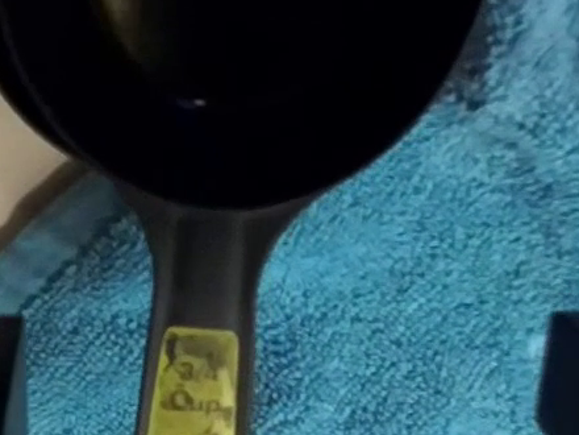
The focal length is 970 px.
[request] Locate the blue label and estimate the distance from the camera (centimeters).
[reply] not in the image
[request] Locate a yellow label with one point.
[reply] (195, 390)
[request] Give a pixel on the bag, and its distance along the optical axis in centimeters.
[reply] not in frame
